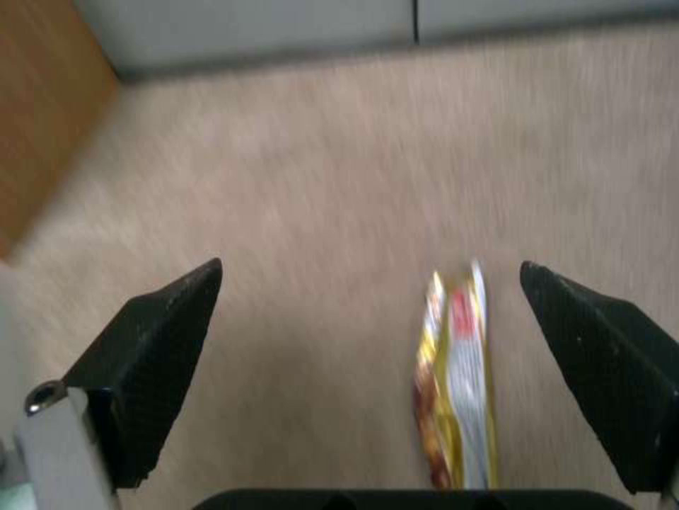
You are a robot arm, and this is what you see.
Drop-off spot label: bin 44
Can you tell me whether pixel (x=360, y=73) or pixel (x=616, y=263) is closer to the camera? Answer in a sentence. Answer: Between pixel (x=360, y=73) and pixel (x=616, y=263), the lens is nearest to pixel (x=616, y=263).
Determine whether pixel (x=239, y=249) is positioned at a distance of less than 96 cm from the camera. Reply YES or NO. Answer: YES
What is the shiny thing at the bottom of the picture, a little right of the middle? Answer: A yellow, silver and red snack wrapper
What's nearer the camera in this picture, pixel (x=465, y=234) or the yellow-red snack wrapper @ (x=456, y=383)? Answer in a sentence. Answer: Of the yellow-red snack wrapper @ (x=456, y=383) and pixel (x=465, y=234), the one nearer the lens is the yellow-red snack wrapper @ (x=456, y=383).
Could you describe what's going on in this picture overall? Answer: A gripper with two black fingers is positioned over a beige, carpet-like floor, with a shiny snack wrapper lying between the fingers. In the blurry background there are pale grey panels along the top and a brown, wood-like surface in the upper left corner.
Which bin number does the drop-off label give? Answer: Bin 44
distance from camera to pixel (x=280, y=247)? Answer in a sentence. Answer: The depth of pixel (x=280, y=247) is 44.3 cm.
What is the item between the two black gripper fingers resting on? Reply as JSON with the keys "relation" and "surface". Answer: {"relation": "on", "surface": "beige carpet-like floor"}
